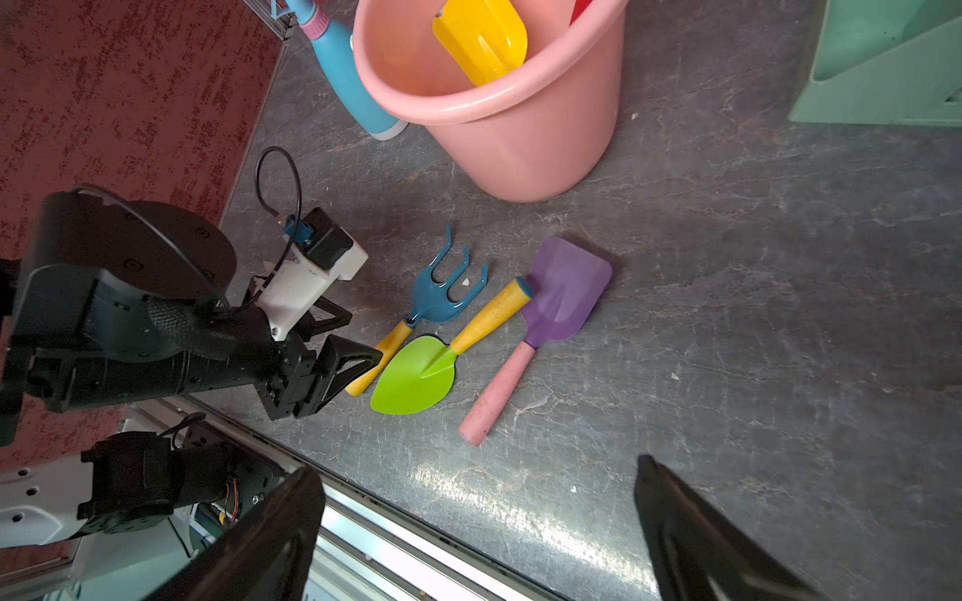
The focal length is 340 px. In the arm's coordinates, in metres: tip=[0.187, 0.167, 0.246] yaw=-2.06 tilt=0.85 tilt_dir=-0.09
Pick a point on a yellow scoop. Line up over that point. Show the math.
Yellow scoop: pixel (479, 28)
Spot straight below the gripper: (584, 432)
Error right in the image ≈ -0.054 m
Error up in the image ≈ 0.348 m
Image right, in the arm's axes = (cos(yaw), sin(yaw)) = (cos(-2.06), sin(-2.06)) = (-0.470, -0.883)
Image up, in the arm's axes = (-sin(yaw), cos(yaw)) = (0.883, -0.470)
Move = error right * image right + error up * image up = -0.054 * (-0.470, -0.883) + 0.348 * (0.883, -0.470) = (0.333, -0.116) m
New position = tip + move = (0.187, 0.167) + (0.333, -0.116) = (0.520, 0.051) m
Length of the move = sqrt(0.333^2 + (-0.116)^2) = 0.353 m
Lined up already (within 0.02 m)? 0.353 >= 0.02, so no
